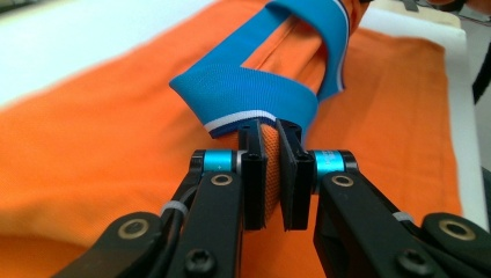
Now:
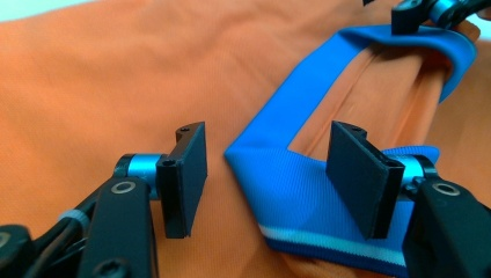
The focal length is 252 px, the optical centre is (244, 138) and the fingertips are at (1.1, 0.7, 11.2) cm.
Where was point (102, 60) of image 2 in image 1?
[94, 103]
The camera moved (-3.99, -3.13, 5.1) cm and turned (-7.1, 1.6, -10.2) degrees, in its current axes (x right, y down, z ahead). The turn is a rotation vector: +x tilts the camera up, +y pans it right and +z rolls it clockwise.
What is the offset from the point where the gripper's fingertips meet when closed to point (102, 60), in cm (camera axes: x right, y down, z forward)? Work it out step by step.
In image 1: (94, 103)
Lens distortion: small
Without the rotation = (94, 103) rotated by (7.1, -1.6, 10.2) degrees = (91, 41)
Parallax in y = 41 − 60 = -19 px
Pixels from centre = 41 − 138 = -97 px
Depth = (focal length × move down − pixels from centre × move ahead) / parallax = (252 × (-3.13) − (-97) × 5.1) / (-19) = (-788.76 − (-494.7)) / (-19) = -294.06 / (-19) = 15.5 cm
Right of the camera = (x − centre x) × depth / focal length = (102 − 244) × 15.5 / 252 = -8.7 cm
Down from the camera = (y − centre y) × depth / focal length = (60 − 138) × 15.5 / 252 = -4.8 cm
Offset = (right, down, depth) − fingertips = (-8.7, -4.8, 15.5) − (1.1, 0.7, 11.2) = (-9.8, -5.5, 4.3) cm
Between the fingers? no
